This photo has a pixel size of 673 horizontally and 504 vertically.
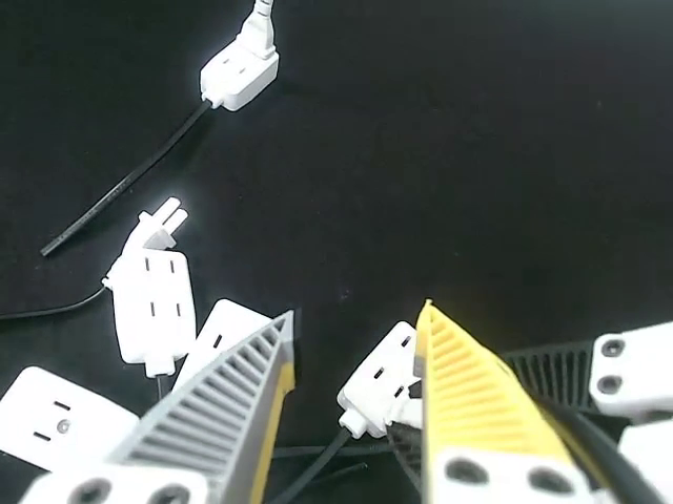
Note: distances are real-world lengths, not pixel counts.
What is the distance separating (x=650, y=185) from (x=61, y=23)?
1.381 feet

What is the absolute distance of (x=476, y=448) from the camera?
0.079 metres

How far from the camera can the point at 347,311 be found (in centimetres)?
25.0

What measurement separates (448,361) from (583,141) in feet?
1.067

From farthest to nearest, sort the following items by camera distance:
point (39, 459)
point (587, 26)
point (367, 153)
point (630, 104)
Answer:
point (587, 26), point (630, 104), point (367, 153), point (39, 459)

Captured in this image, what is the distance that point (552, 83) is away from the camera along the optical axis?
0.386 metres

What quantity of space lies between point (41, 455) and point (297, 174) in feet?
0.606

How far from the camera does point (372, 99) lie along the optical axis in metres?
0.333

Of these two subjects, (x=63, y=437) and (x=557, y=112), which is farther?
(x=557, y=112)

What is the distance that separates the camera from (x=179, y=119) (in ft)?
0.944

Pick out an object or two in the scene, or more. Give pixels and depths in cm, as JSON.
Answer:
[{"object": "loose block", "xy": [153, 299], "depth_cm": 20.7}, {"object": "white socket", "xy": [240, 77], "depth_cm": 29.3}, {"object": "white plug", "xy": [261, 25], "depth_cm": 29.0}]

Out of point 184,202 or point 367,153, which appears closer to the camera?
point 184,202

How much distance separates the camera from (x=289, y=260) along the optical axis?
10.10 inches

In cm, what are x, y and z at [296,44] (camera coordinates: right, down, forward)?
(-2.1, -14.4, 34.3)

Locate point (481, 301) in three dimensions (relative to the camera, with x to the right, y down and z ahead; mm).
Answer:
(88, 32, 271)

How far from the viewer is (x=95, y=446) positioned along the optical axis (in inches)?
7.08

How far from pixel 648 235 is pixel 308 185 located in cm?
23.6

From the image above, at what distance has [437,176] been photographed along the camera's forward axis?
0.311 meters
